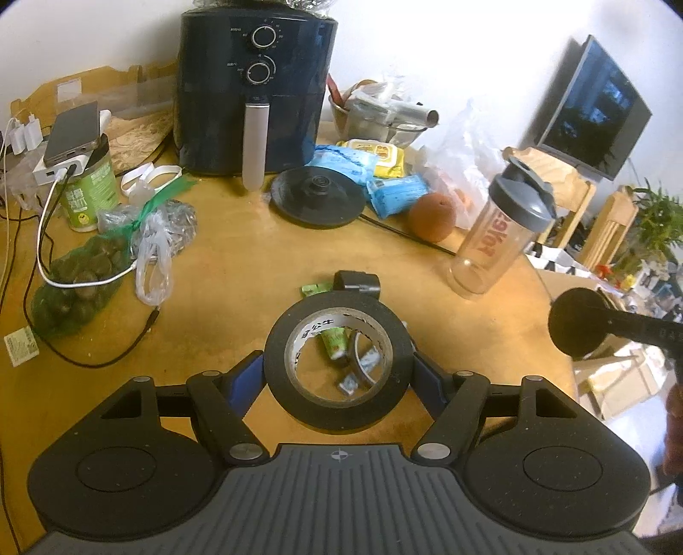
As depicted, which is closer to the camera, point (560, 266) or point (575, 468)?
point (575, 468)

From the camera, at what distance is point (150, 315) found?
30.5 cm

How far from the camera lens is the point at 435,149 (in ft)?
1.699

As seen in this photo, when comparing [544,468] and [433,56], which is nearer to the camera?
[544,468]

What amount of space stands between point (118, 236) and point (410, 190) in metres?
0.455

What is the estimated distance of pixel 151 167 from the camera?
453mm

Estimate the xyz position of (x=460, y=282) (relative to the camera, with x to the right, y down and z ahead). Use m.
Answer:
(0.172, -0.003, 0.426)

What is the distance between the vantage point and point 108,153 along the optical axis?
32.3 centimetres

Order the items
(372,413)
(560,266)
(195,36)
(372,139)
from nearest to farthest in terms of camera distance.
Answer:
(372,413), (195,36), (372,139), (560,266)

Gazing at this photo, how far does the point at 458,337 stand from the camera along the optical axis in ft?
1.274

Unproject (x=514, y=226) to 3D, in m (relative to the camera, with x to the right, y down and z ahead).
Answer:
(0.205, -0.068, 0.325)

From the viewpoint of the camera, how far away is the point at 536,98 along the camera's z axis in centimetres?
88.3

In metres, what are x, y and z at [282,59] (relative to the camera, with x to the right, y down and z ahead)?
(-0.078, -0.310, 0.353)

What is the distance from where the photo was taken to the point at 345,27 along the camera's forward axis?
23.37 inches

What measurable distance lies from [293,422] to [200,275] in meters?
0.206

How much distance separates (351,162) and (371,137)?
3.54 inches

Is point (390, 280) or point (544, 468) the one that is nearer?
point (544, 468)

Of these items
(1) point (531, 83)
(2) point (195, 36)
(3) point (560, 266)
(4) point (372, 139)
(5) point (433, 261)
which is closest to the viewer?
(2) point (195, 36)

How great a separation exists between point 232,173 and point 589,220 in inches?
69.24

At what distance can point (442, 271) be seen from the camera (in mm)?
461

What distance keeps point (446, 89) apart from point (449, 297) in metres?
0.749

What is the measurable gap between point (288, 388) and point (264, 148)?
0.367m

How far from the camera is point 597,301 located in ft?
0.605
